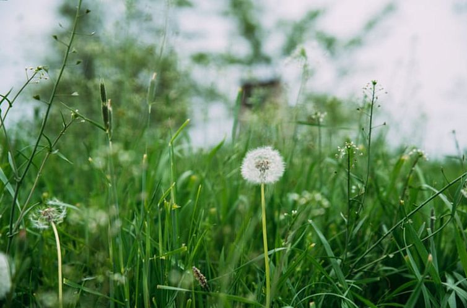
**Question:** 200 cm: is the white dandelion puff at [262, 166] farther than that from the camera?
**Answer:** no

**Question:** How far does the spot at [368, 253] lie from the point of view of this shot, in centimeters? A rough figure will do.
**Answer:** 82

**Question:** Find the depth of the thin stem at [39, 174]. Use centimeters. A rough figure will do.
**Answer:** 63

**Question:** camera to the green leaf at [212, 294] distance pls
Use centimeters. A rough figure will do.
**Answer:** 62

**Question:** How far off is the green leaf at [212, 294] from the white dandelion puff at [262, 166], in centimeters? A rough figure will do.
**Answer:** 16

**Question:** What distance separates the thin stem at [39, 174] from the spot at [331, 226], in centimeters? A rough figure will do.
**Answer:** 47

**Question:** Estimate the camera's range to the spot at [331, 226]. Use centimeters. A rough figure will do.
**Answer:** 94

